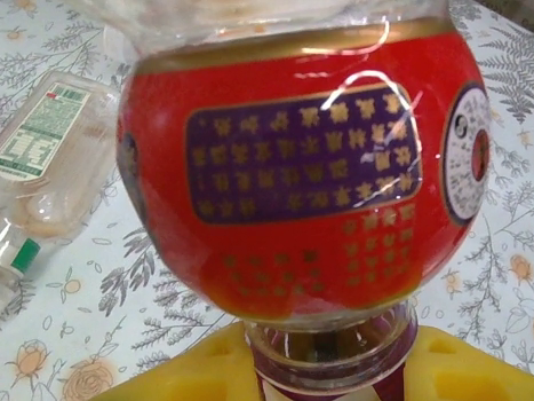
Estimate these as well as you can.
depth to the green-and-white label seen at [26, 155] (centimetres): 27
